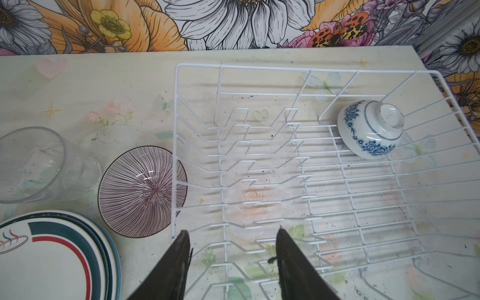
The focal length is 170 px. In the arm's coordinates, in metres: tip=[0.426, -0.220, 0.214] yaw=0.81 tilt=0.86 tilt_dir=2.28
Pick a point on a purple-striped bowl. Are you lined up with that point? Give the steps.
Purple-striped bowl: pixel (135, 184)
Going straight down, the gripper lands at: (217, 226)
Gap right in the picture ≈ -0.132 m
Gap up in the picture ≈ 0.058 m
Picture right, in the arm's axes = (cos(yaw), sin(yaw)) = (cos(0.81), sin(0.81)) = (0.689, 0.724)
Picture up, in the arm's axes = (-sin(yaw), cos(yaw)) = (-0.724, 0.689)
Move = gap right * picture right + gap up * picture up = -0.132 * (0.689, 0.724) + 0.058 * (-0.724, 0.689) = (-0.133, -0.056) m
New position = tip + move = (0.426, -0.220) + (-0.133, -0.056) = (0.293, -0.276) m
Length of the move = sqrt((-0.133)^2 + (-0.056)^2) = 0.144 m
Lined up (within 0.02 m)? 0.144 >= 0.02, so no
